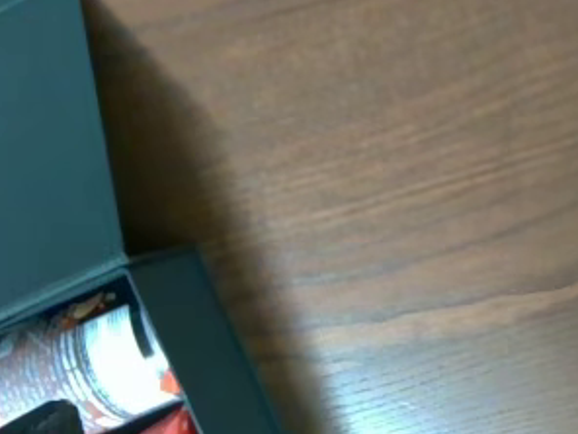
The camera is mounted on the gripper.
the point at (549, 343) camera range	13.0 in
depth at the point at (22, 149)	13.3 in
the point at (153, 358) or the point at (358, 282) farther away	the point at (358, 282)
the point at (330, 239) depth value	13.9 in
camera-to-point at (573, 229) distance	12.7 in
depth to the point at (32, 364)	12.5 in
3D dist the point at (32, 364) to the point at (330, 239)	6.2 in
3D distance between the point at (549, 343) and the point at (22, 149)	11.5 in
